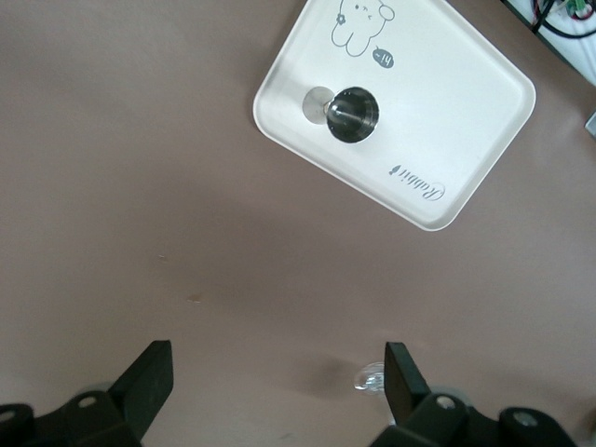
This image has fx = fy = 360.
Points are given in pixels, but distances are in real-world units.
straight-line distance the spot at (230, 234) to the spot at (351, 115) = 0.22 m
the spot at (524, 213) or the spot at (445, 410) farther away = the spot at (524, 213)
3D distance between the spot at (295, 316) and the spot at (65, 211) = 0.32 m
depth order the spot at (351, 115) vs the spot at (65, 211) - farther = the spot at (65, 211)
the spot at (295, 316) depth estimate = 0.52 m
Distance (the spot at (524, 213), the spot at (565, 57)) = 0.21 m
